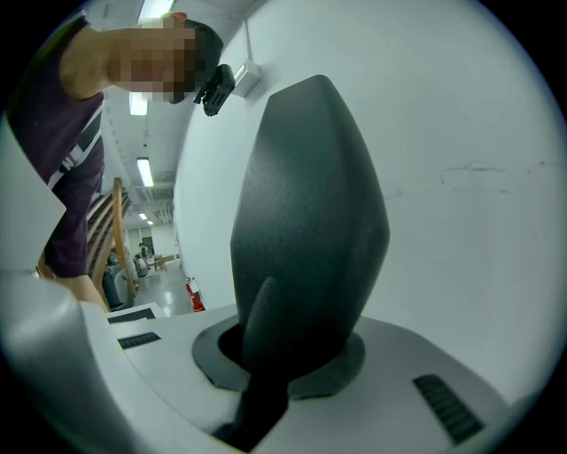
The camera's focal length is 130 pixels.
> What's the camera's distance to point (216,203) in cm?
49.7cm
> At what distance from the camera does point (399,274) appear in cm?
12.5cm
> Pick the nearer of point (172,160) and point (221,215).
point (221,215)
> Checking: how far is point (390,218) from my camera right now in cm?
12.8cm
